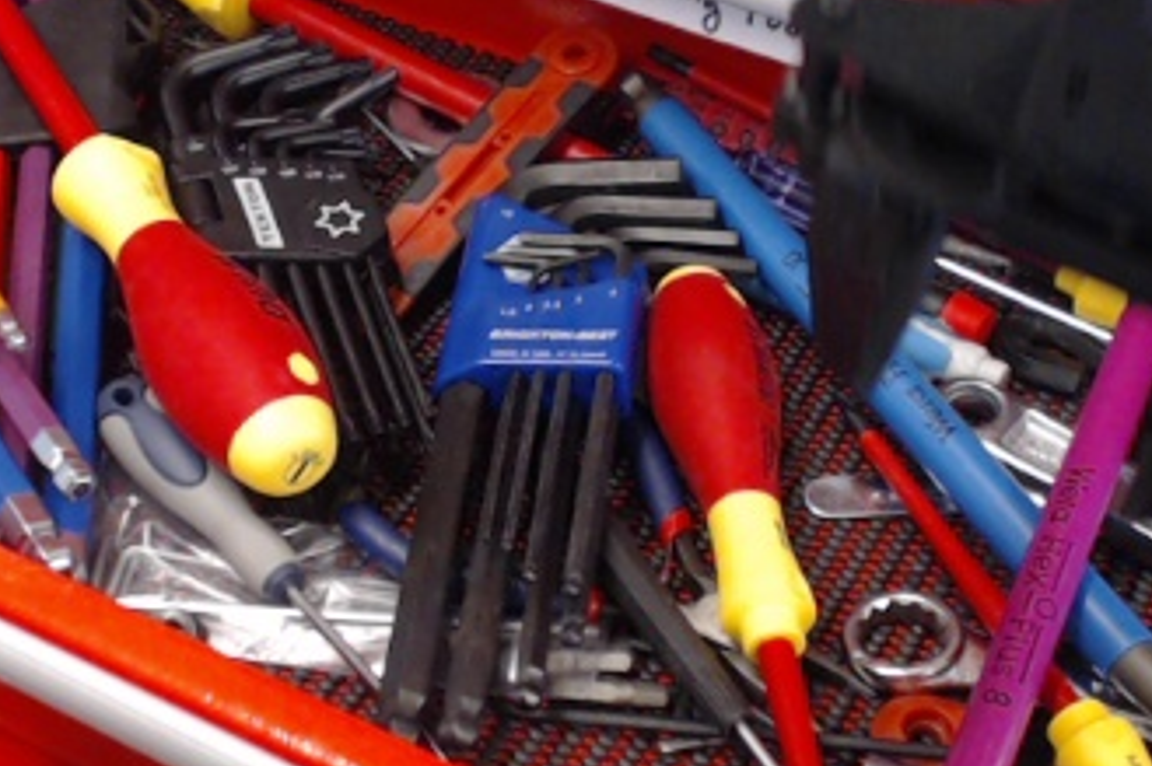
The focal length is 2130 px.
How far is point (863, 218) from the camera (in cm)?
31.6
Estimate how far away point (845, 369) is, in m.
0.346
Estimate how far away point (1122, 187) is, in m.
0.291
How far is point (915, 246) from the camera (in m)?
0.342
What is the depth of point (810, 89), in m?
0.319
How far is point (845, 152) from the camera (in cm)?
31.4
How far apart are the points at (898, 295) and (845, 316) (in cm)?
1.9
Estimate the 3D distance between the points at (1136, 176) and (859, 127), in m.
0.044
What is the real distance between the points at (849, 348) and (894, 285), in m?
0.012
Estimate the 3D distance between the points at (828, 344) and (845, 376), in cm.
0.8
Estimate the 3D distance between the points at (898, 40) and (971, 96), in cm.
1.4
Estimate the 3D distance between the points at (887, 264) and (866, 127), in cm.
2.1
